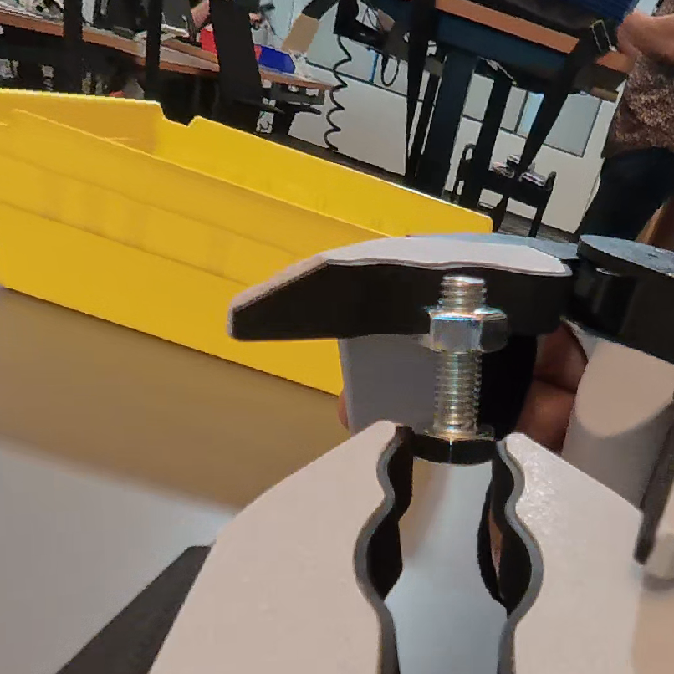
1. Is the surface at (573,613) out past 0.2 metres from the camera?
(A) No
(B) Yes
A
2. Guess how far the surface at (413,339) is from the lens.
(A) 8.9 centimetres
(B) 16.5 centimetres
B
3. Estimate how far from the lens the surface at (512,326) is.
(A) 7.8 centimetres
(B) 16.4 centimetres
B
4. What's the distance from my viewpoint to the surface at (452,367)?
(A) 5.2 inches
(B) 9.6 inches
A
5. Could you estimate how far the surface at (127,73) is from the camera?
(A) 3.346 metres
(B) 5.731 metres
A
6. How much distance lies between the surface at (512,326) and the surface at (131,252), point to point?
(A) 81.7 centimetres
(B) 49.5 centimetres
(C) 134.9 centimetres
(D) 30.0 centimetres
D
